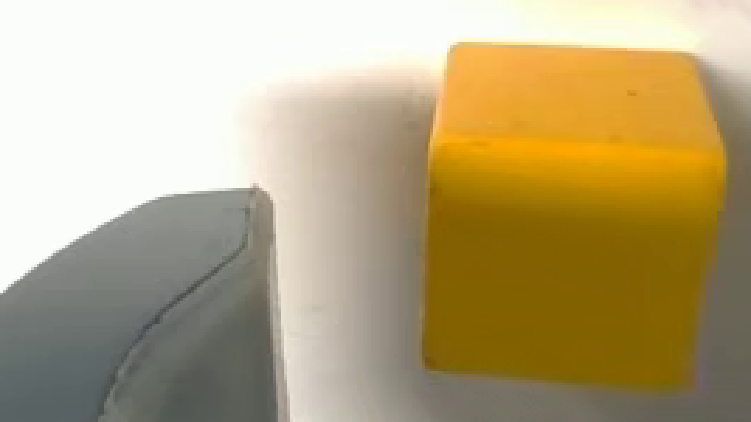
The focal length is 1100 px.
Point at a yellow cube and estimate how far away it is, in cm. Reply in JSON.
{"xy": [575, 212], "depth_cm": 15.3}
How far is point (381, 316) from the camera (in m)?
0.22
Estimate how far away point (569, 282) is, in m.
0.16
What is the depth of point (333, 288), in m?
0.22
